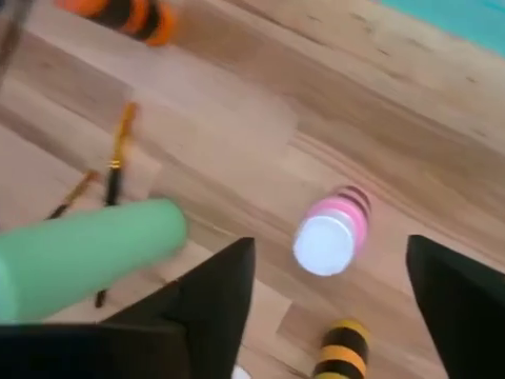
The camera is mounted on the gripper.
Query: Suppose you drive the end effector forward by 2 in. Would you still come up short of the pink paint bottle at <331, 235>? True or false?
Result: False
